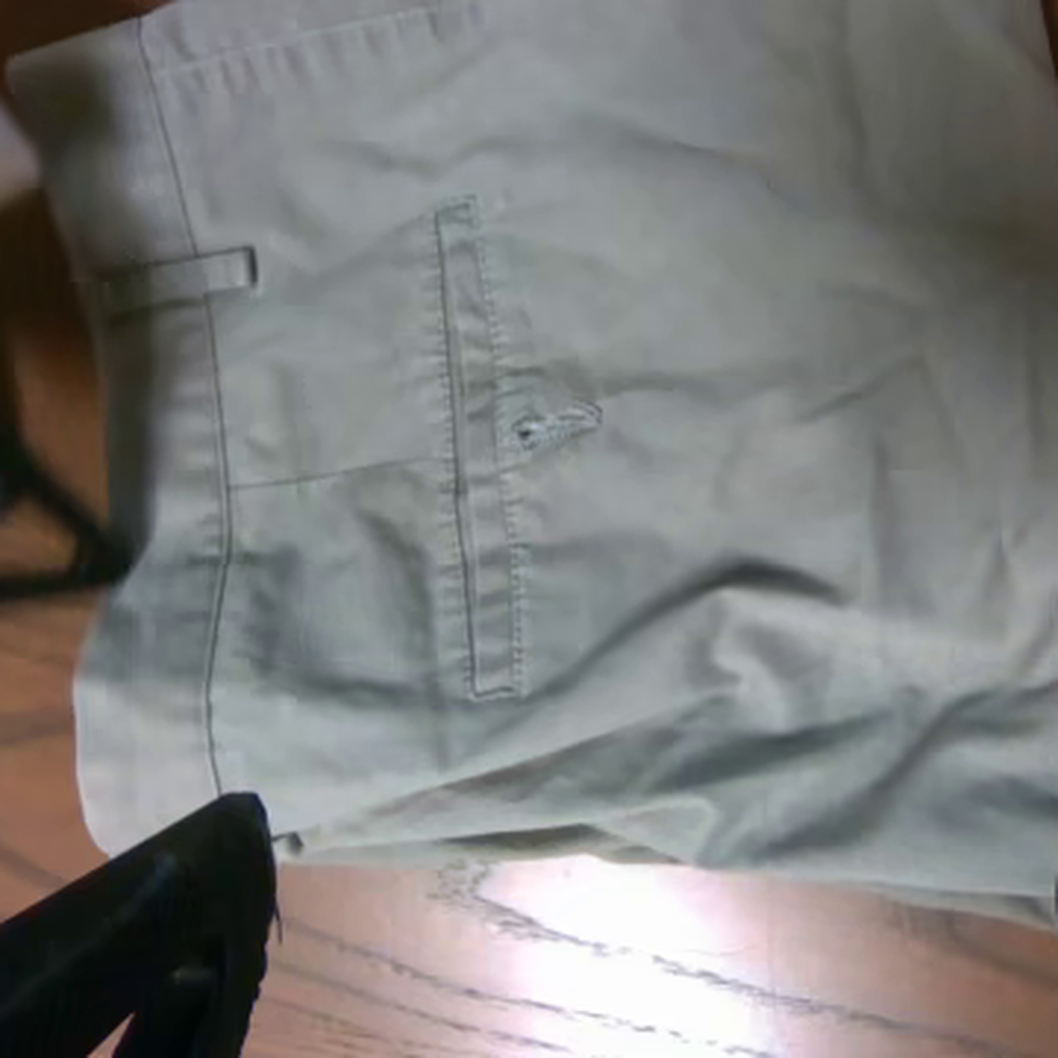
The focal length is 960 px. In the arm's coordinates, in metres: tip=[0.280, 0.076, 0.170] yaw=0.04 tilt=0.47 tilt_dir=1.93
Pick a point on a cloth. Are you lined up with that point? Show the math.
Cloth: at (630, 459)
Going straight down, the gripper lands at: (763, 668)
Offset right in the picture ≈ -0.037 m
Offset up in the picture ≈ 0.057 m
Picture right, in the arm's axes = (cos(yaw), sin(yaw)) = (cos(0.04), sin(0.04)) = (0.999, 0.040)
Picture up, in the arm's axes = (-sin(yaw), cos(yaw)) = (-0.040, 0.999)
Move = offset right × picture right + offset up × picture up = -0.037 × (0.999, 0.040) + 0.057 × (-0.040, 0.999) = (-0.039, 0.055) m
Target = tip + move = (0.280, 0.076) + (-0.039, 0.055) = (0.241, 0.131) m
Distance to move = √((-0.039)² + 0.055²) = 0.067 m
Lined up (within 0.02 m)? 0.067 ≥ 0.02, so no
